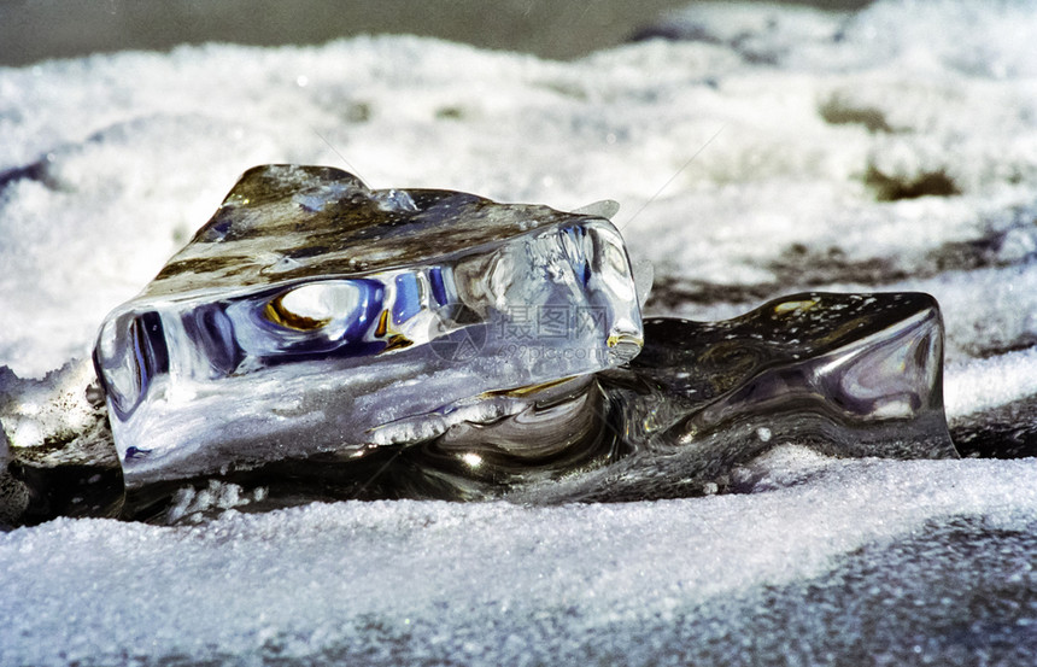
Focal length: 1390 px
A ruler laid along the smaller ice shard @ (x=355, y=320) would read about 247 millimetres.
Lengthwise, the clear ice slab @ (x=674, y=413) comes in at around 355 millimetres.
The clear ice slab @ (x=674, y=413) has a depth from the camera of 663 millimetres.
